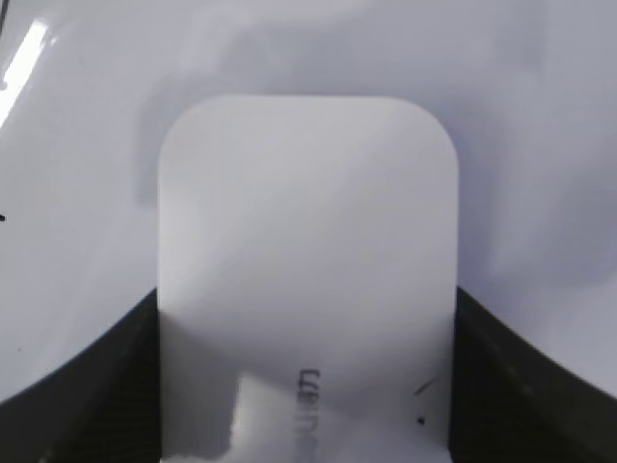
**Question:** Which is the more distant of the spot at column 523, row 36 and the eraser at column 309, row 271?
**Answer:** spot at column 523, row 36

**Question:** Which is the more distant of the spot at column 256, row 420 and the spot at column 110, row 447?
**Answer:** spot at column 256, row 420

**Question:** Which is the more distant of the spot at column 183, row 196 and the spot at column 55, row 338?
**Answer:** spot at column 55, row 338

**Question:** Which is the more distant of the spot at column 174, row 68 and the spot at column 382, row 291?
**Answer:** spot at column 174, row 68

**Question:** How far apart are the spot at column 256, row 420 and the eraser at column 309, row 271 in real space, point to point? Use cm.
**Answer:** 3.2

